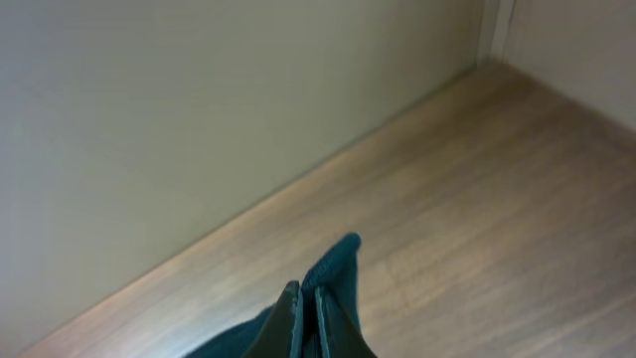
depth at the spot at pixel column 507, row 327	46.9cm
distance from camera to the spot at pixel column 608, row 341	42.1cm
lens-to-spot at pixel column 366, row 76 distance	65.6cm
